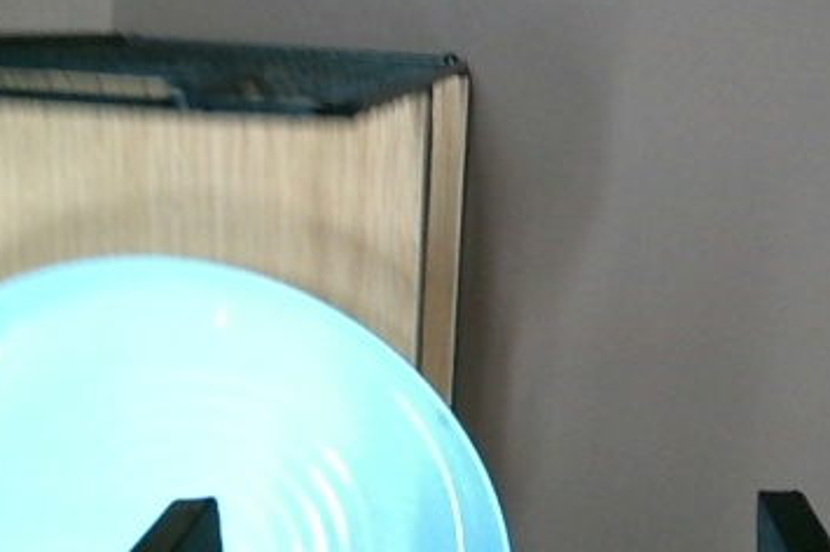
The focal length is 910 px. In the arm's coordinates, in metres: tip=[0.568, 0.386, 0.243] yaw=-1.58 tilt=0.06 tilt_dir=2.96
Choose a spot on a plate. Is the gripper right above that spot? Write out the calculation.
Plate: at (148, 485)
Going straight down, the gripper lands at: (526, 219)
Offset right in the image: about -0.101 m
Offset up in the image: about -0.037 m
Image right, in the arm's axes = (cos(yaw), sin(yaw)) = (cos(-1.58), sin(-1.58)) = (-0.009, -1.000)
Image up, in the arm's axes = (-sin(yaw), cos(yaw)) = (1.000, -0.009)
Move = offset right * image right + offset up * image up = -0.101 * (-0.009, -1.000) + (-0.037) * (1.000, -0.009) = (-0.036, 0.101) m
Target = tip + move = (0.568, 0.386) + (-0.036, 0.101) = (0.532, 0.487) m
Length of the move = sqrt((-0.036)^2 + 0.101^2) = 0.107 m
Lined up (within 0.02 m)? 0.107 >= 0.02, so no
